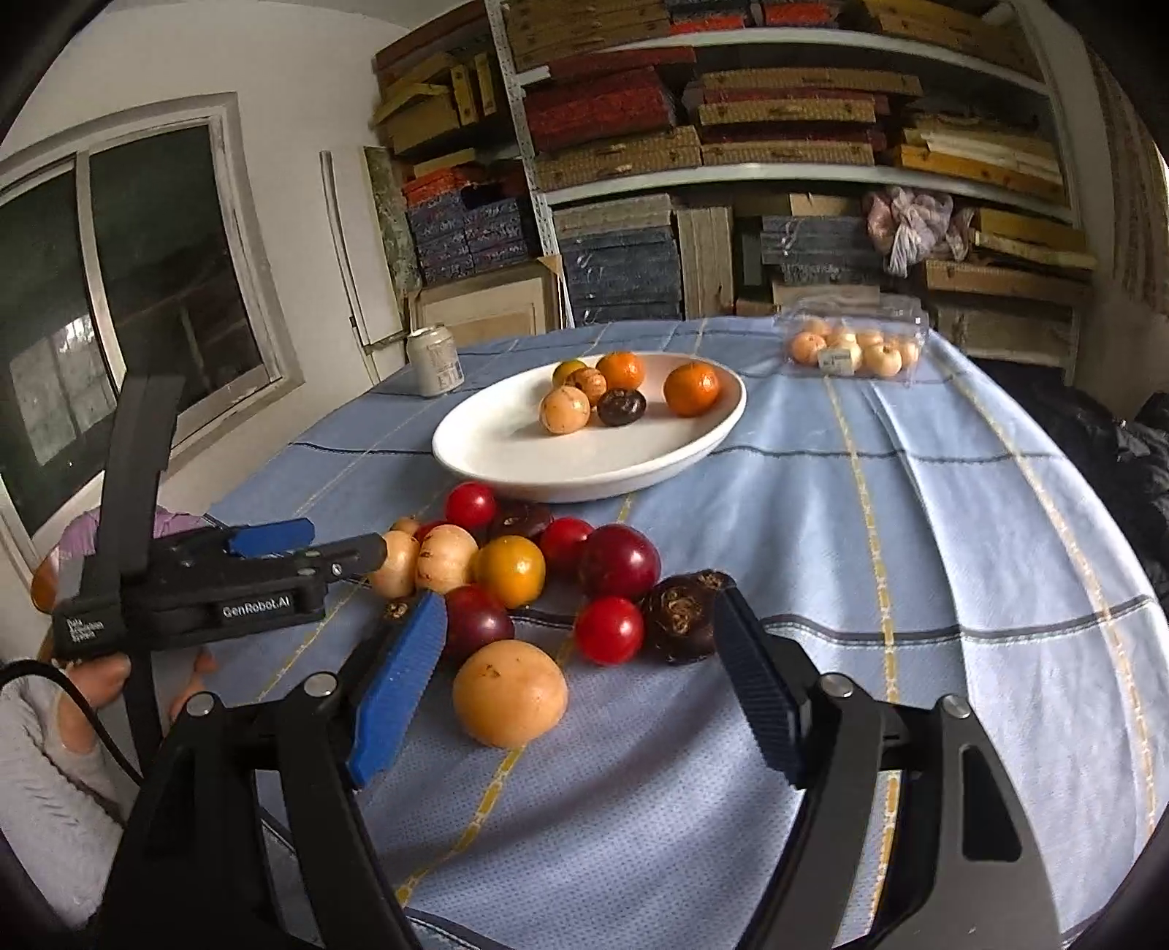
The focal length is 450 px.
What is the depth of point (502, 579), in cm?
21.7
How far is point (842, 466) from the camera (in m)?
0.275
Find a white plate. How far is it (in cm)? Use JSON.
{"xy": [512, 454], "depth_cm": 37.0}
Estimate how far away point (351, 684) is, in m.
0.076
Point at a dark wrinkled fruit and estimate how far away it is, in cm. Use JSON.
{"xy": [680, 618], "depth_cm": 18.2}
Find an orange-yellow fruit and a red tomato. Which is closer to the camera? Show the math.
Orange-yellow fruit: at (510, 693), depth ≈ 15.1 cm
Red tomato: at (608, 629), depth ≈ 18.0 cm
Compare the depths: 15.1 < 18.0
Closer to the camera: orange-yellow fruit
